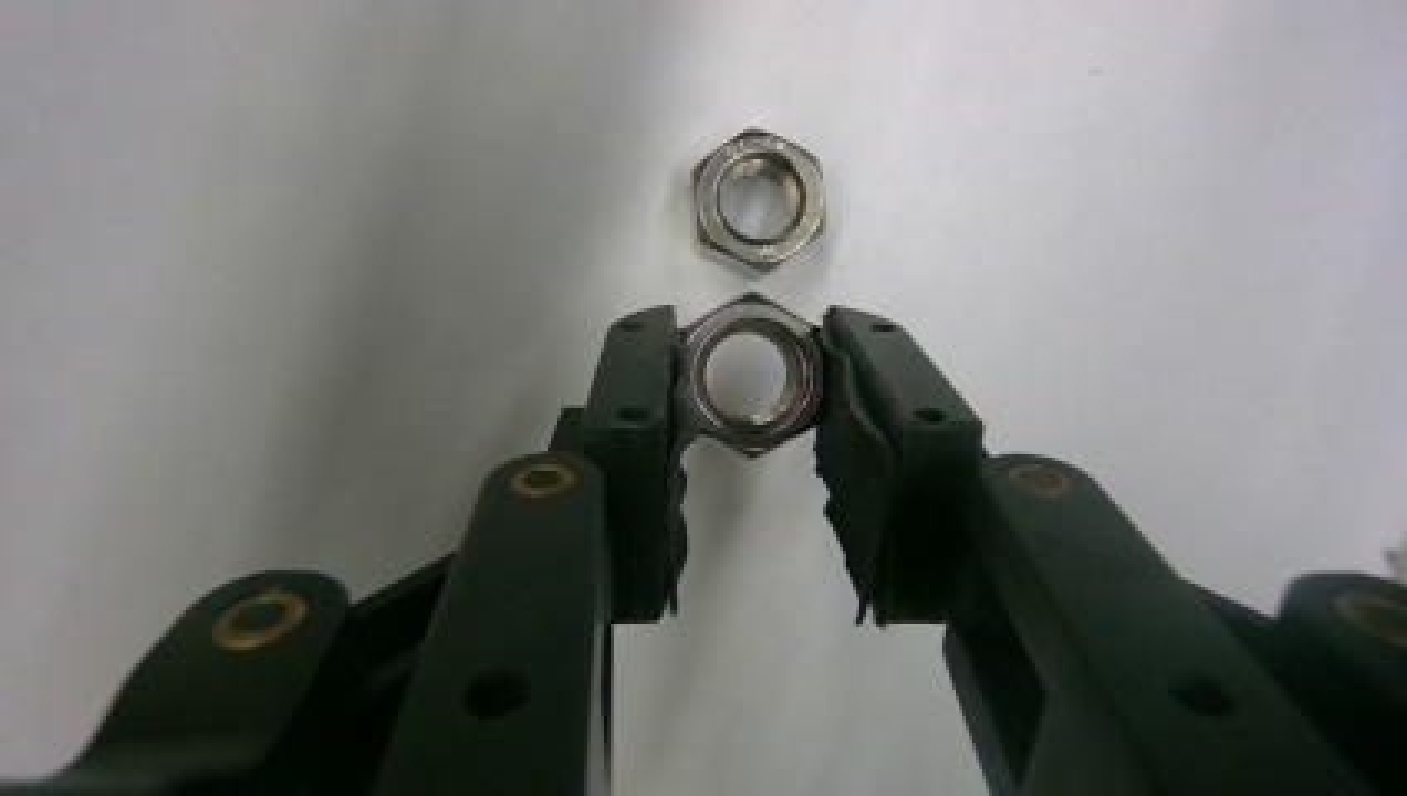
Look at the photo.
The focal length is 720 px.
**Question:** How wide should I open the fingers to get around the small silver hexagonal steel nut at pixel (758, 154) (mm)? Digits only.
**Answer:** 21

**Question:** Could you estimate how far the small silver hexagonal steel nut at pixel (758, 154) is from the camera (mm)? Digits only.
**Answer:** 117

